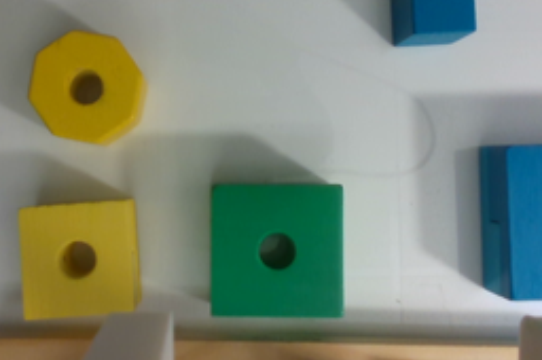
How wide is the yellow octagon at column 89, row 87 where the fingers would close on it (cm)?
Something like 5 centimeters.
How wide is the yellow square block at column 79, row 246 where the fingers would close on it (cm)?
Something like 5 centimeters.
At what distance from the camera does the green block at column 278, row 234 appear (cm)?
Estimated at 6 centimeters.
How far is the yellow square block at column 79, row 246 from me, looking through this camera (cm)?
I'd estimate 32 centimeters.
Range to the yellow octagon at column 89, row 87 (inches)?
I'd estimate 13 inches.
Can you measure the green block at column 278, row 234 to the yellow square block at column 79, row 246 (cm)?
That's roughly 27 centimeters.
